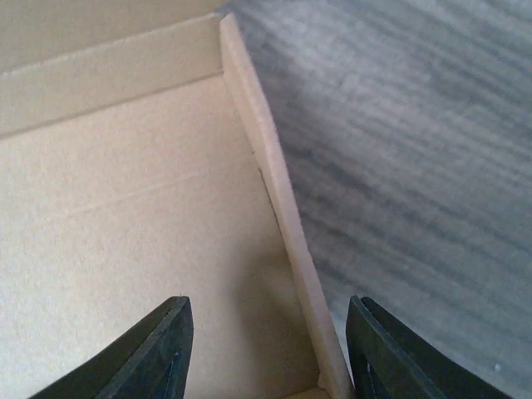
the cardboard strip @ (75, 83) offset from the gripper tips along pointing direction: 6 centimeters
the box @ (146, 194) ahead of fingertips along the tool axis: 6 centimeters
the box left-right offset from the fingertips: 5 centimeters to the left
